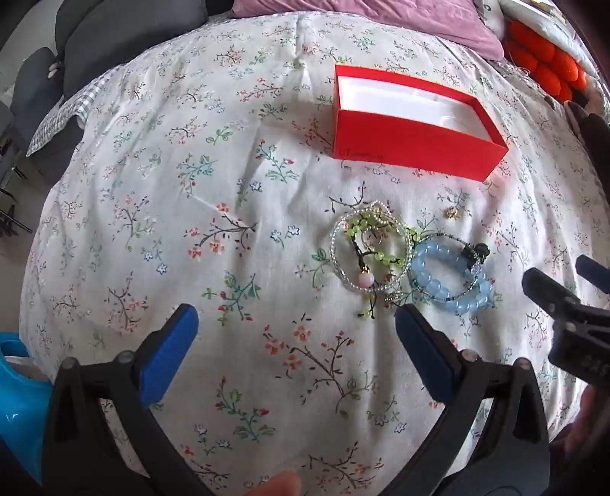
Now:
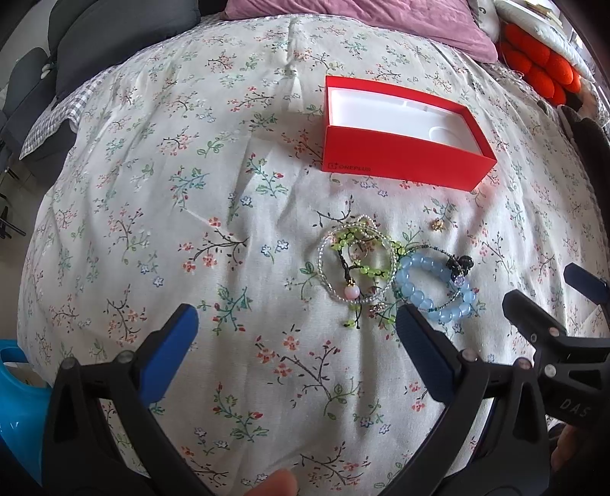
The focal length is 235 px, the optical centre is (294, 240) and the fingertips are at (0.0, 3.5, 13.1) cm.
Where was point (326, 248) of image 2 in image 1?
[339, 233]
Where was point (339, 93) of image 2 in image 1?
[349, 81]
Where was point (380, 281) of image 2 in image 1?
[395, 269]
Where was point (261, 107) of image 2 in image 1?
[271, 97]
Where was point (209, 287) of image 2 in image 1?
[216, 275]
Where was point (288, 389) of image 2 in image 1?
[297, 383]
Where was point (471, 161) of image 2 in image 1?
[483, 149]
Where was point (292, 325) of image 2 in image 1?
[302, 314]
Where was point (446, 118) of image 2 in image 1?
[456, 108]
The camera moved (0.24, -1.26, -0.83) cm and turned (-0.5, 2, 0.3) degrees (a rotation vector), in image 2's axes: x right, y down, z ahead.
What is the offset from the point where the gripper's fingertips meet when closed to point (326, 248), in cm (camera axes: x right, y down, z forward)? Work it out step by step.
In image 1: (339, 233)
Lens distortion: small
Without the rotation = (339, 233) rotated by (0.5, -2, -0.3) degrees = (331, 231)
Parallax in y = 231 − 248 = -17 px
Pixels from centre = 231 − 240 = -9 px
Depth = (focal length × move down − pixels from centre × move ahead) / parallax = (235 × (-1.26) − (-9) × (-0.83)) / (-17) = (-296.1 − 7.47) / (-17) = -303.57 / (-17) = 17.9 cm
Right of the camera = (x − centre x) × depth / focal length = (326 − 294) × 17.9 / 235 = 2.4 cm
Down from the camera = (y − centre y) × depth / focal length = (248 − 240) × 17.9 / 235 = 0.6 cm
Offset = (right, down, depth) − fingertips = (2.4, 0.6, 17.9) − (0.0, 3.5, 13.1) = (2.4, -2.9, 4.8) cm
Between the fingers? no
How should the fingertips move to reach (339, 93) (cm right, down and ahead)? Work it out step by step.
In image 1: (349, 81)
Lens distortion: too large to triangulate
Estimated depth ≈ 20.9 cm
Right of the camera ≈ 4.7 cm
Down from the camera ≈ -15.4 cm
Offset = (right, down, depth) − fingertips = (4.7, -15.4, 20.9) − (0.0, 3.5, 13.1) = (4.7, -18.9, 7.8) cm
Between the fingers? no
